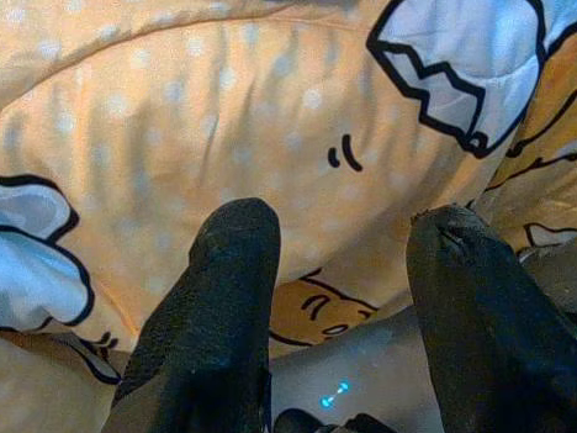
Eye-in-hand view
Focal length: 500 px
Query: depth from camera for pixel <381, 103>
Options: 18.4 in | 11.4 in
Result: 11.4 in
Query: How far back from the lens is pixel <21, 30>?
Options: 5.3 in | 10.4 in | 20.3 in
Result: 10.4 in
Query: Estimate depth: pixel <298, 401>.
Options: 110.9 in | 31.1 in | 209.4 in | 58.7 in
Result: 31.1 in
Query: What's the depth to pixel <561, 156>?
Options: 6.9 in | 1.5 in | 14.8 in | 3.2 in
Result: 14.8 in
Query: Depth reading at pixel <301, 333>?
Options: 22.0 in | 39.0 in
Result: 22.0 in
